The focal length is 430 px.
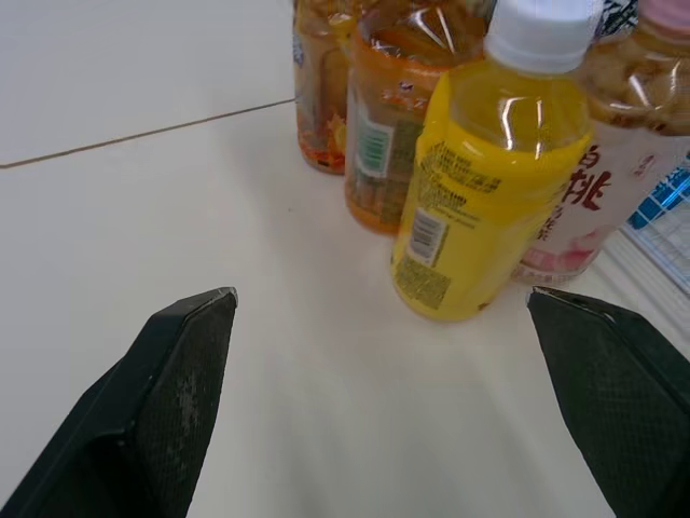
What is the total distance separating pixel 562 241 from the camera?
0.210m

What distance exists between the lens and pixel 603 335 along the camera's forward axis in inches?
2.91

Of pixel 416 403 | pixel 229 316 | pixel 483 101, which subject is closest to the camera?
pixel 229 316

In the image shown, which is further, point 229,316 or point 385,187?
point 385,187

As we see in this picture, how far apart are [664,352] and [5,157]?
371 millimetres

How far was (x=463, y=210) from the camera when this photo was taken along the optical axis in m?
0.160

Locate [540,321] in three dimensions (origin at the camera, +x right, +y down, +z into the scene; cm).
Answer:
(4.5, 1.4, 9.8)

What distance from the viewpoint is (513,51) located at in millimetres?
130

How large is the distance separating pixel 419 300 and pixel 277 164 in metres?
0.147

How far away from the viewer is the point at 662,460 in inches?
2.37

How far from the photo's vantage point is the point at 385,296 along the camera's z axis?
23.7 cm

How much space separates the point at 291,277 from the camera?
0.242 metres

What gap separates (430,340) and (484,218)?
0.085 meters

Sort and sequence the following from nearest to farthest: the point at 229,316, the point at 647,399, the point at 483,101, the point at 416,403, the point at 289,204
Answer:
the point at 647,399 < the point at 229,316 < the point at 483,101 < the point at 416,403 < the point at 289,204

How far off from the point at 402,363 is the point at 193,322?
0.153 m

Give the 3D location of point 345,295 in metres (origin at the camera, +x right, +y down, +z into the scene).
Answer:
(-0.001, 0.019, 0.237)

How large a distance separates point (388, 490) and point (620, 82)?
18.6 centimetres

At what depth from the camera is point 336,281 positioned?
0.242 metres

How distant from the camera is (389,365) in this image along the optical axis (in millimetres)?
212

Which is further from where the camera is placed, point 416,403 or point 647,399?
point 416,403

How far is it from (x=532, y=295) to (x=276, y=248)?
6.94 inches

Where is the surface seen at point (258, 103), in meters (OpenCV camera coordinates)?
(-0.071, -0.125, 0.336)

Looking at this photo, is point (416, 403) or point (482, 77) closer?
point (482, 77)
